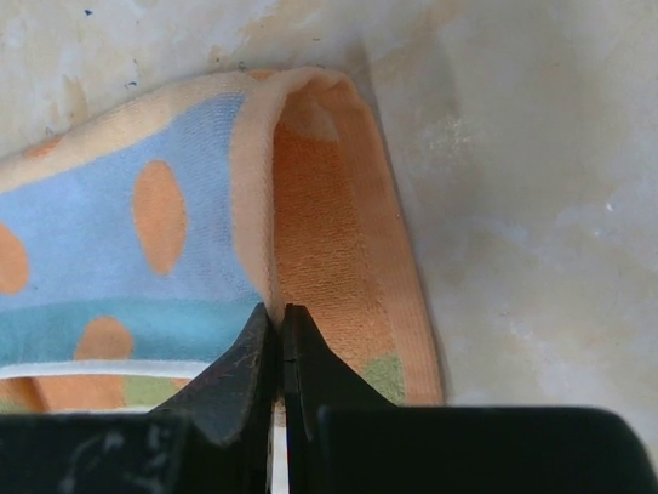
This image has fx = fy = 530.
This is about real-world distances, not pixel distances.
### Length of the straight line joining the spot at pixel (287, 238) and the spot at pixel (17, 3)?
161 mm.

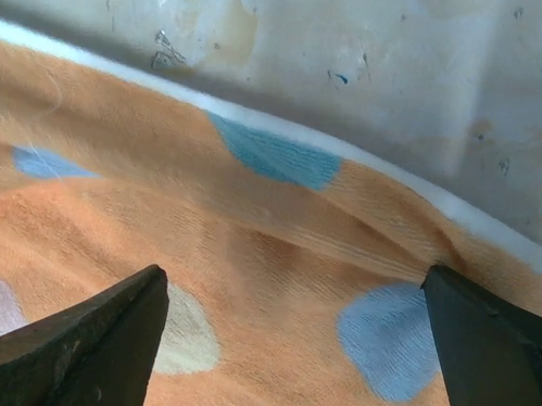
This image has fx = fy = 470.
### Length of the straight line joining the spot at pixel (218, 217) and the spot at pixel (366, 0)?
84 mm.

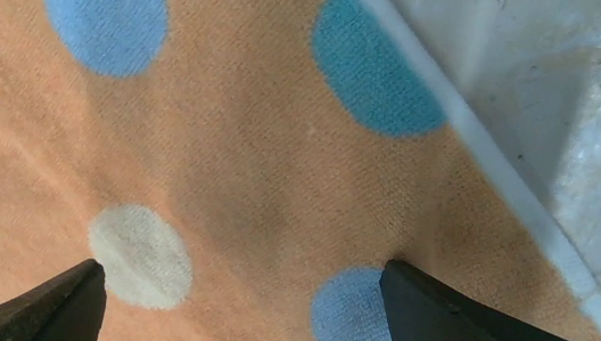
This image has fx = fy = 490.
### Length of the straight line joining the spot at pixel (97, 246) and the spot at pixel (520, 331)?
156 mm.

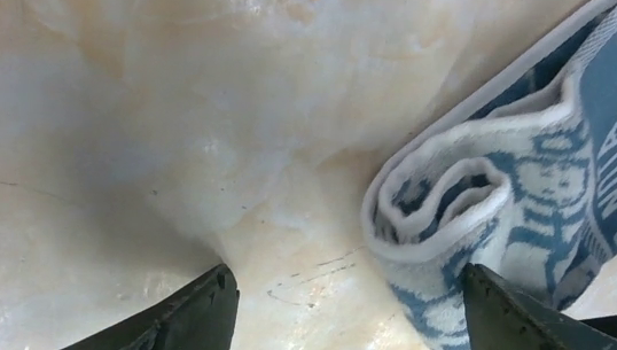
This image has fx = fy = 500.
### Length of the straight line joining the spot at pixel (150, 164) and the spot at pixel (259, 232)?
40 mm.

